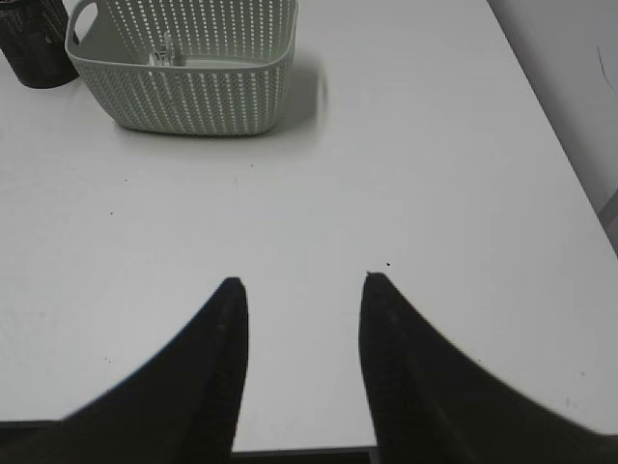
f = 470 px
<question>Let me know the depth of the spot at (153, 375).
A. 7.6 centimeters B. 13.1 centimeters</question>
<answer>A</answer>
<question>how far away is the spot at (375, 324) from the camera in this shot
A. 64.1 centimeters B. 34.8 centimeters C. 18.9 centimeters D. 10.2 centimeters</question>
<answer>D</answer>
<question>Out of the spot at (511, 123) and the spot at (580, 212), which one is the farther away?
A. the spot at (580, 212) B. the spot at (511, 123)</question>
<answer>B</answer>
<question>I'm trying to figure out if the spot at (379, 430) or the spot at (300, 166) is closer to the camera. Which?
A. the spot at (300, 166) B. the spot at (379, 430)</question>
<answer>B</answer>
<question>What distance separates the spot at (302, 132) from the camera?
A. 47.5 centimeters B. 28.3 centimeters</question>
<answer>A</answer>
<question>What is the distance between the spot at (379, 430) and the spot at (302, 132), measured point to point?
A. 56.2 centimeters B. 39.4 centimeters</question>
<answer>B</answer>
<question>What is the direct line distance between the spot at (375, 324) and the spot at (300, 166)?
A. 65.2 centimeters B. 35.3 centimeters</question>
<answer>B</answer>
